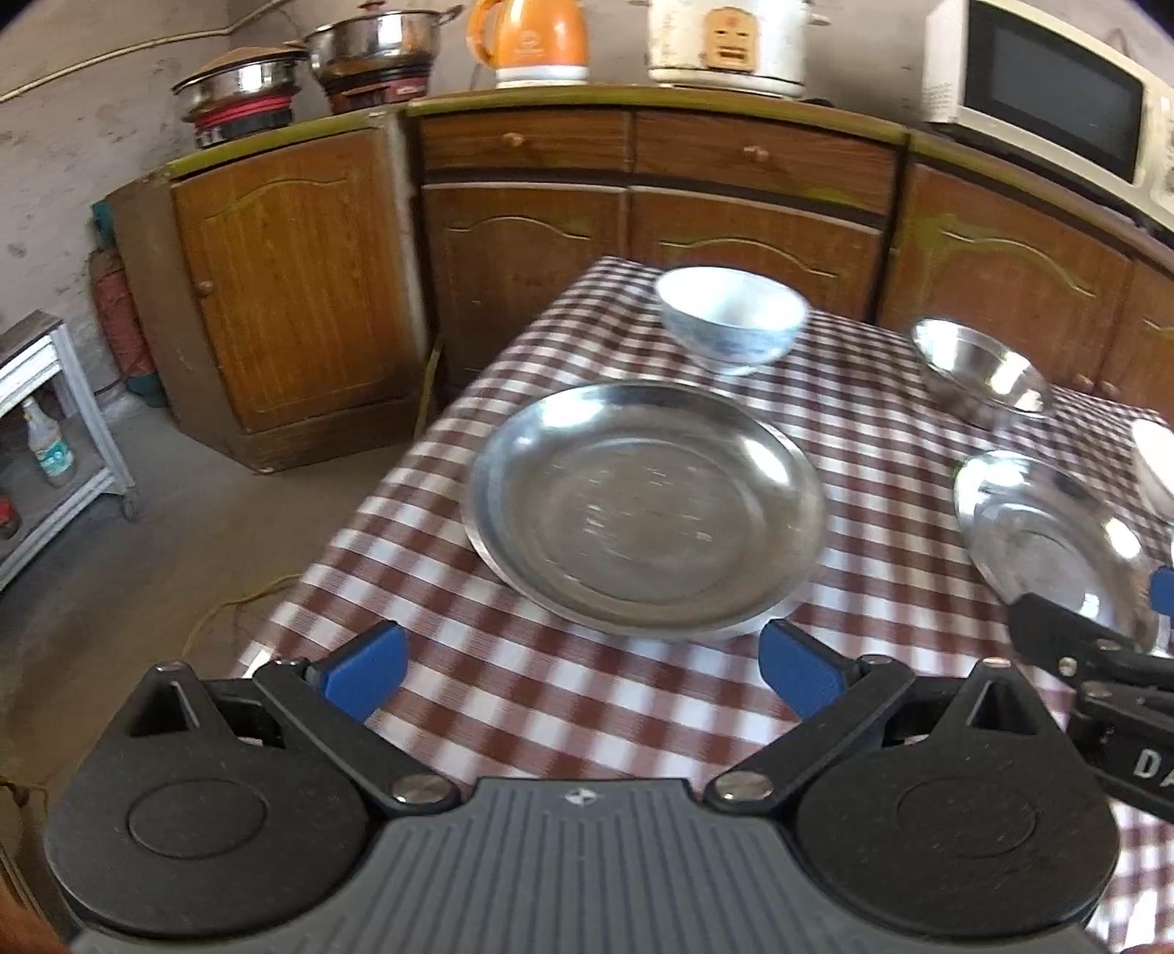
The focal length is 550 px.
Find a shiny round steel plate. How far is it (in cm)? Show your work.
Pixel: (637, 508)
Endpoints: (466, 489), (825, 529)
Apparent size = √((825 − 466)² + (529 − 489)²) = 361 px
True size ≈ 20.7 cm
Depth = focal length × true size ÷ apparent size = 550 × 20.7 ÷ 361 = 31.5 cm
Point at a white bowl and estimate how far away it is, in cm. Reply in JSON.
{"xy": [731, 306], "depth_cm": 47.5}
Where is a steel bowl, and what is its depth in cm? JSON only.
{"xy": [976, 362], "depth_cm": 44.4}
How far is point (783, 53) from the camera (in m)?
0.58
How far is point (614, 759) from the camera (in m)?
0.22
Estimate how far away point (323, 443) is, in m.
1.05
